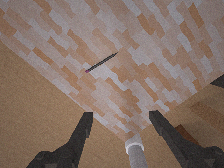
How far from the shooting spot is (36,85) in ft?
4.20

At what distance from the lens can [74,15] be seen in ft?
0.99

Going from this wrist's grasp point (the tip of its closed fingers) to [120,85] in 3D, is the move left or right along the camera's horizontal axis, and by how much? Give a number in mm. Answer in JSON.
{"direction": "right", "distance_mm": 25}

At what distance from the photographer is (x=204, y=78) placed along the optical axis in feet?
1.23

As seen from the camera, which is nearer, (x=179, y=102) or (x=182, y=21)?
(x=182, y=21)

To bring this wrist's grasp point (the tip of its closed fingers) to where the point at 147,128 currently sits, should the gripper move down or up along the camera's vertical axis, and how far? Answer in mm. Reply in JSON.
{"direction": "down", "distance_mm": 672}

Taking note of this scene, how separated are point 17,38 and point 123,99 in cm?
42.8

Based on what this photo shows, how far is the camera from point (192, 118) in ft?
4.88

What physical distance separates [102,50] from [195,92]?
0.41 m

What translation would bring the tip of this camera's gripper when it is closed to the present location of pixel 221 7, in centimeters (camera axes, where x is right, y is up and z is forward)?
(32.9, 27.0, 19.3)

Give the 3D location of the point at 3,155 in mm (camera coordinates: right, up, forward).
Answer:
(-1911, -1258, 1696)

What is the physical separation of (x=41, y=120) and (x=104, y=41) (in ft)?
5.54

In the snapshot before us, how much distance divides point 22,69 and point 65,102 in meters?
0.65

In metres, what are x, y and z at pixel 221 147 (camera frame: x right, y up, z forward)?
(1.916, -1.110, 1.695)

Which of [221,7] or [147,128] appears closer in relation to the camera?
[221,7]

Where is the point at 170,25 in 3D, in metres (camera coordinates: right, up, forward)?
(0.189, 0.188, 0.313)

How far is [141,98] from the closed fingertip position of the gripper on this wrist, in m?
0.31

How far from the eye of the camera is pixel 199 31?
319 millimetres

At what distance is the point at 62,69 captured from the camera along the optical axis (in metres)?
0.35

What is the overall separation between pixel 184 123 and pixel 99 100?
5.656 feet

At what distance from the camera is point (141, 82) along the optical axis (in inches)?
14.78

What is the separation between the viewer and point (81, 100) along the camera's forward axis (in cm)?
39.7

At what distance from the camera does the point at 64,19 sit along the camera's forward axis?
0.30m

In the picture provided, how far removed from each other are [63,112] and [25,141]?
905 mm
